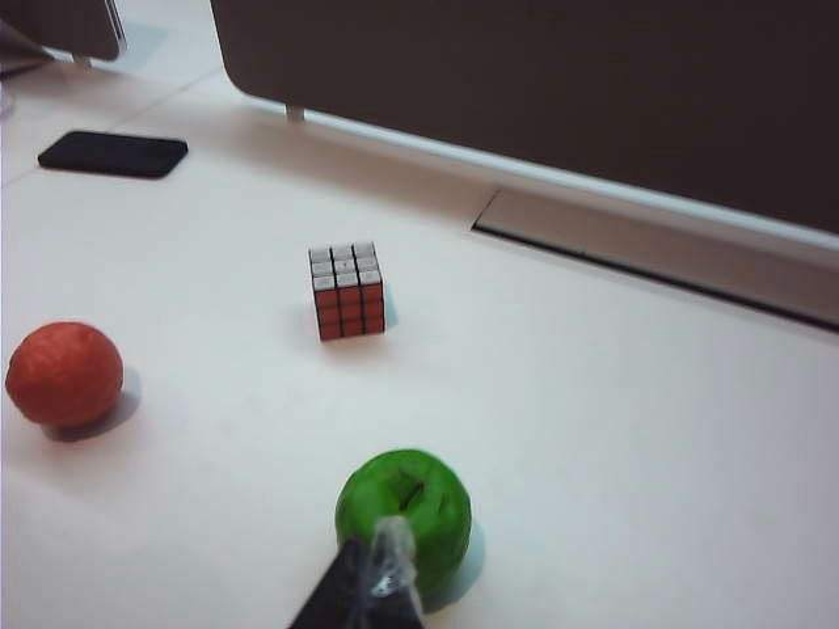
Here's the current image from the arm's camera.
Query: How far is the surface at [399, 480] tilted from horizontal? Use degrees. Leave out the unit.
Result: 21
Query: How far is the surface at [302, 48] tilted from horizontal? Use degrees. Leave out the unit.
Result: 89
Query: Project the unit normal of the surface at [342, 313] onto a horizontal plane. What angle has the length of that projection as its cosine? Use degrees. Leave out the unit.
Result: 0
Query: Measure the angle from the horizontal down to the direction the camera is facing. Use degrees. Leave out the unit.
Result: 44
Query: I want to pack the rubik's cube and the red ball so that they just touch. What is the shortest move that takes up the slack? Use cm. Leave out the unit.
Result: 14.8
